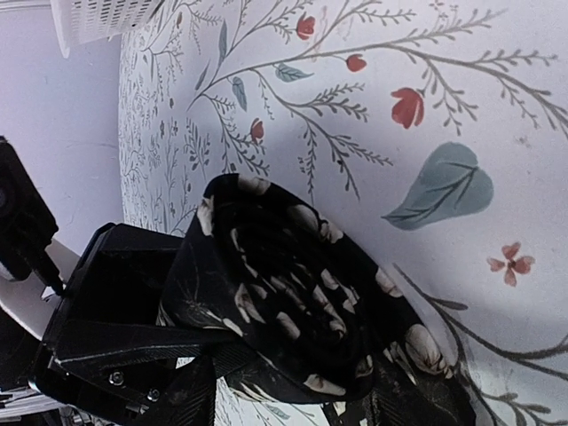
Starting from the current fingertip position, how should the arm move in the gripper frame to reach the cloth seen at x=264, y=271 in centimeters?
Left by 0.7 cm; up by 3.7 cm; forward by 0.6 cm

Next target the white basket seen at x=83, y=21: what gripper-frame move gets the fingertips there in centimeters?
Left by 19.3 cm; up by 16.3 cm; forward by 20.1 cm

